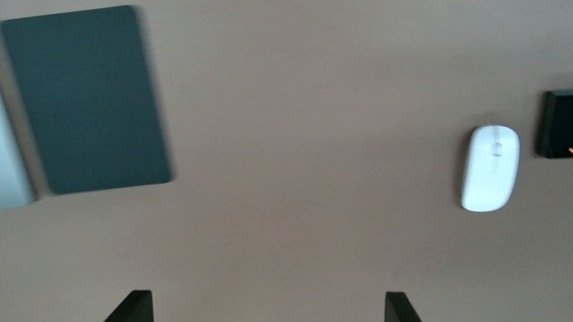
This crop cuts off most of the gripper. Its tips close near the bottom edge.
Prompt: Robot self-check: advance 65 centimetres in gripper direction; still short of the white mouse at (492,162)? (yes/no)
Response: No.

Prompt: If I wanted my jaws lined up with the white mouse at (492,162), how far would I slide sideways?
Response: 24.9 centimetres to the right.

